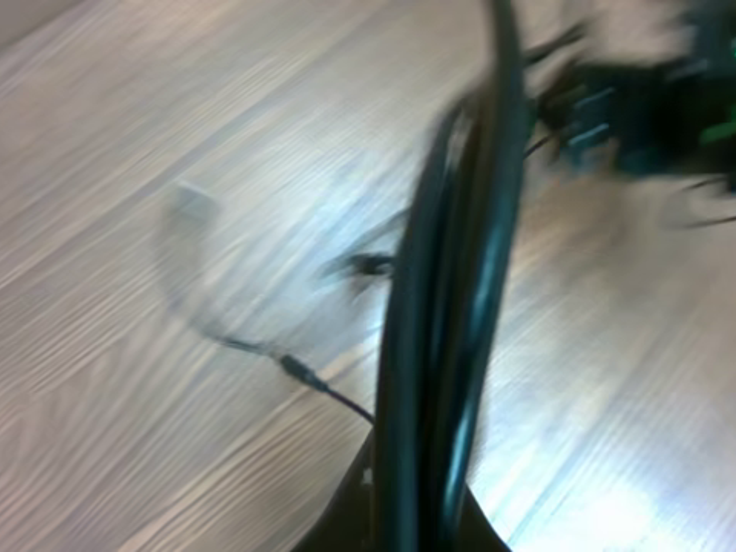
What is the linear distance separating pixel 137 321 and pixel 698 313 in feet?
1.586

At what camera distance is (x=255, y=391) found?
40.7 cm

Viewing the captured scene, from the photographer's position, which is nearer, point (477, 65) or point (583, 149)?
point (583, 149)

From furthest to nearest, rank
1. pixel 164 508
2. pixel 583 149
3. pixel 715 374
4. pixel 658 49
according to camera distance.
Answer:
pixel 658 49 → pixel 715 374 → pixel 164 508 → pixel 583 149

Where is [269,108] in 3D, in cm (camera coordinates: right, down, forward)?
(-8.4, -14.6, 44.1)

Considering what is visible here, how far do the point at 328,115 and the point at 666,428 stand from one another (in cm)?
40.3

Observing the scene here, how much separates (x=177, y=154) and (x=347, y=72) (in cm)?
16.3

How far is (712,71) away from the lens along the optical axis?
24.8cm

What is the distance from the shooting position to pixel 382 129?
44.1 centimetres

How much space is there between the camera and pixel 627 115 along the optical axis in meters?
0.270

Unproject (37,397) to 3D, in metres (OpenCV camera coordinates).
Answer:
(-0.251, 0.093, 0.402)

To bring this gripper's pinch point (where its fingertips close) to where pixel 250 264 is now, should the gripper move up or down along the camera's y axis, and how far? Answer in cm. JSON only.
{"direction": "up", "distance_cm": 4.3}

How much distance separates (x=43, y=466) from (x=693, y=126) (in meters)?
0.497

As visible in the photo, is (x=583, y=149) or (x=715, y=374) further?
(x=715, y=374)

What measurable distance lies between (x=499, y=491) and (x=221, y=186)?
343 mm

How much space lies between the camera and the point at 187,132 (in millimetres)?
435

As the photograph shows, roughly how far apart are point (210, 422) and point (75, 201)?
21.0 cm

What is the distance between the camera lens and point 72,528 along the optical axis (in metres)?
0.390

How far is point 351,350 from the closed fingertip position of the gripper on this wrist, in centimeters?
32.0

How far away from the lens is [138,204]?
0.425 m

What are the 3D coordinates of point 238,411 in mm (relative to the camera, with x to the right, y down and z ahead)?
(-101, 107, 404)

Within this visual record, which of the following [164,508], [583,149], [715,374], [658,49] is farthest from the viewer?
[658,49]

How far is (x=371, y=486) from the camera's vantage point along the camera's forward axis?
6.9 centimetres

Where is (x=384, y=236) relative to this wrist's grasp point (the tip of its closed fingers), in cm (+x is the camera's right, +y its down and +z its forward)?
(0.7, -6.7, 33.3)

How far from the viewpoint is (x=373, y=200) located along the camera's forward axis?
43.2cm

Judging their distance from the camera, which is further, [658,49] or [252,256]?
[658,49]

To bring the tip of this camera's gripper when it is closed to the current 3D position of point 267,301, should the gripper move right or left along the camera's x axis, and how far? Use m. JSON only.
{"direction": "left", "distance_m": 0.089}
